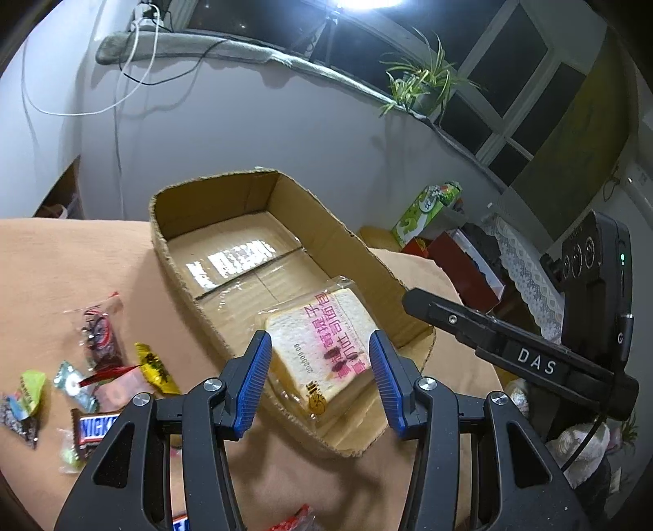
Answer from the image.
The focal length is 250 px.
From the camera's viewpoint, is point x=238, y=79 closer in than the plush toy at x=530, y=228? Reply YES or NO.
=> I can't spot any plush toy.
How far off is the wrapped bread slice from whoever took this picture? I need it in mm. Roughly is fine.
=> 185 mm
Estimate depth: the cardboard box at x=245, y=196. I need it in mm. Roughly is fine.
=> 278 mm
So how far away from us is point x=236, y=192 in this picture? I need it in mm. Roughly is fine.
=> 263 mm
